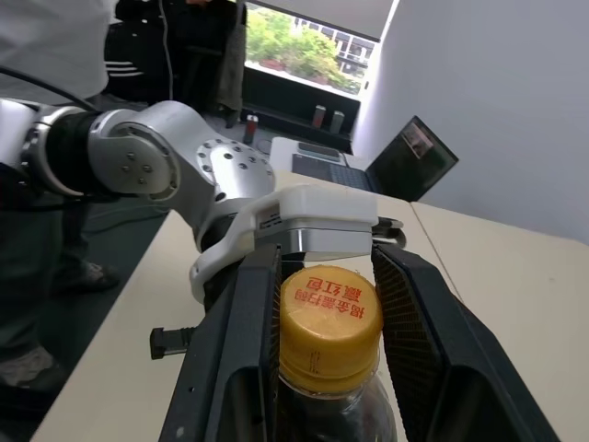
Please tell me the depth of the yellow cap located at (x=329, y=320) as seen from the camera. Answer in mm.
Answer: 83mm
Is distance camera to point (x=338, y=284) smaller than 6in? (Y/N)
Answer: Y
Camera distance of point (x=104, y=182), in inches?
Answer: 9.8in
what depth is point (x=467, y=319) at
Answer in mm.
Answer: 67mm
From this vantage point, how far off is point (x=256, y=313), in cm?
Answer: 6.6cm
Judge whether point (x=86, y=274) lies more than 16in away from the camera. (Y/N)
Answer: Y
